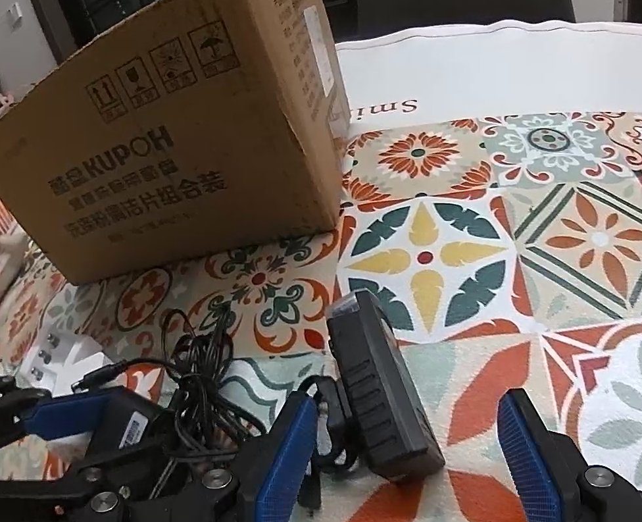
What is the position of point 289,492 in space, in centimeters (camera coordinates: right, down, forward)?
(-1.0, 5.5, 8.7)

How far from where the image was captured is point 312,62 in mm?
205

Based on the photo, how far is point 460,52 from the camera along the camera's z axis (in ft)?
1.263

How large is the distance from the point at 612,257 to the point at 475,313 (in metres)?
0.076

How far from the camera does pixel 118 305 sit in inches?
10.01

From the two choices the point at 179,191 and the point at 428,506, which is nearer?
the point at 428,506

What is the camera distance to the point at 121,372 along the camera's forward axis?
189 mm

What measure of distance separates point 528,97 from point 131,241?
0.312 meters

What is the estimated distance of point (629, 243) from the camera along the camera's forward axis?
0.156 metres

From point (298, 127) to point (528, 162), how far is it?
14.2 centimetres

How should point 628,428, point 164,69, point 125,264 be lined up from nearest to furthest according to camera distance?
point 628,428, point 164,69, point 125,264

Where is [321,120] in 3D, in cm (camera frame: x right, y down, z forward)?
(-0.2, -7.7, 21.5)

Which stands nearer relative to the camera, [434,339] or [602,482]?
[602,482]

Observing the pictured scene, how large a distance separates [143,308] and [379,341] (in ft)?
0.561

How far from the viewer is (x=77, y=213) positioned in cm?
22.6

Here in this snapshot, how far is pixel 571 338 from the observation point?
0.452 ft

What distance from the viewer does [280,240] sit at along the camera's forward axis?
0.782 ft
